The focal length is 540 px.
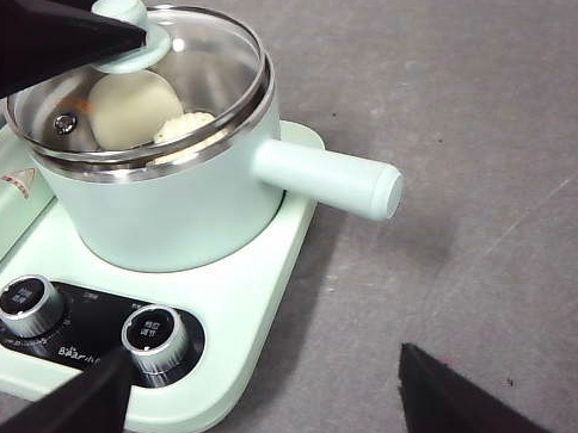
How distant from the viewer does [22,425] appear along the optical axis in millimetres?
83

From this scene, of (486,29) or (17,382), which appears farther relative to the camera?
(486,29)

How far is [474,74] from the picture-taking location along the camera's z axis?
543 millimetres

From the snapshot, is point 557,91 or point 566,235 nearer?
point 566,235

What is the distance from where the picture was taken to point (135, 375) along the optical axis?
0.285 m

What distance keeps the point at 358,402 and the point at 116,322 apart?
5.99 inches

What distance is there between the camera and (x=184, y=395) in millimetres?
277

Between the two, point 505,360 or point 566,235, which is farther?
point 566,235

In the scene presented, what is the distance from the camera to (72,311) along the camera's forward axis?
1.045 ft

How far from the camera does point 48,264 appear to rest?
34.7cm

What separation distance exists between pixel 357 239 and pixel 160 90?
0.588ft

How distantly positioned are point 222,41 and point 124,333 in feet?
0.649

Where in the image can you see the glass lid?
(188, 69)

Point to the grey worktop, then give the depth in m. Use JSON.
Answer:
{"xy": [492, 249], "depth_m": 0.393}

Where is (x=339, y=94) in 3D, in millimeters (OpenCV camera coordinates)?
(50, -121, 544)

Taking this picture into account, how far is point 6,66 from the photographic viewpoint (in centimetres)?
26.2

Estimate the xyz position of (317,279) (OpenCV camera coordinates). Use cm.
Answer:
(2.0, 4.6, 38.9)

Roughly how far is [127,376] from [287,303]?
263mm

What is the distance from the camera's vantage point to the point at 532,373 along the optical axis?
32.7cm
